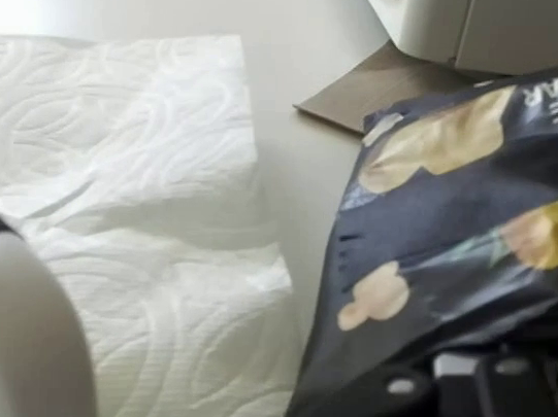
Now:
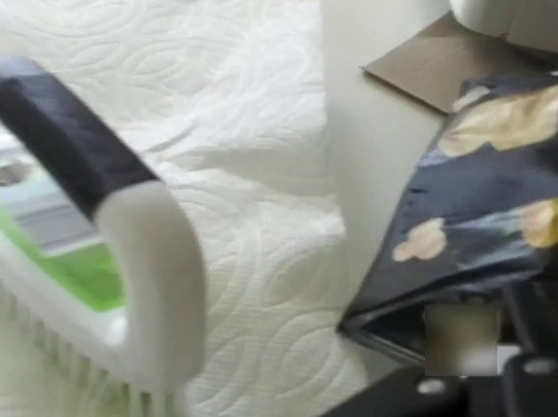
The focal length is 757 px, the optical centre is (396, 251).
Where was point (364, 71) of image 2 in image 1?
[299, 110]
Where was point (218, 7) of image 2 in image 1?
[118, 50]
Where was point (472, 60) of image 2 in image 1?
[418, 90]
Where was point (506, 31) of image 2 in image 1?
[454, 55]
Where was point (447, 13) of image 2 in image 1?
[385, 44]
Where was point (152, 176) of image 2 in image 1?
[0, 228]
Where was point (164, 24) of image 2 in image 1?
[52, 71]
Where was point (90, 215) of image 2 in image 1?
out of view
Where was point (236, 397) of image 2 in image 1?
out of view
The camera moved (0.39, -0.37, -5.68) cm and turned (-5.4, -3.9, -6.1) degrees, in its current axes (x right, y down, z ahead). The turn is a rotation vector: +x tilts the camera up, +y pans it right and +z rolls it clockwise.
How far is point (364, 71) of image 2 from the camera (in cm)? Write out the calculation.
Match in image 1: (299, 110)
Lens distortion: small
With the camera's turn undone = (299, 110) rotated by (5.4, 3.9, 6.1) degrees = (369, 29)
Disparity in y = 29 - 71 = -42 px
Pixels from centre = 29 - 251 = -222 px
Depth = (focal length * move down - pixels from centre * move ahead) / disparity = (757 * (-0.37) - (-222) * (-5.68)) / (-42) = (-280.09 - 1260.96) / (-42) = -1541.05 / (-42) = 36.7 cm
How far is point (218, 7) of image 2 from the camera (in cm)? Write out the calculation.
Match in image 1: (118, 50)
Lens distortion: small
With the camera's turn undone = (118, 50) rotated by (5.4, 3.9, 6.1) degrees = (194, -50)
Disparity in y = -50 - 7 = -57 px
Pixels from centre = -50 - 251 = -301 px
Depth = (focal length * move down - pixels from centre * move ahead) / disparity = (757 * (-0.37) - (-301) * (-5.68)) / (-57) = (-280.09 - 1709.68) / (-57) = -1989.77 / (-57) = 34.9 cm
